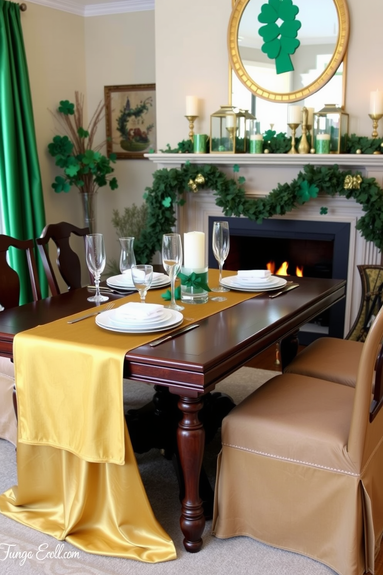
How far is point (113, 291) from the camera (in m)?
2.664
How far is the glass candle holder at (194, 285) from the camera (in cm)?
240.6
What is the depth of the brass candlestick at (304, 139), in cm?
394.1
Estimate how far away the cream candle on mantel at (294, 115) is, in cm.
390.6
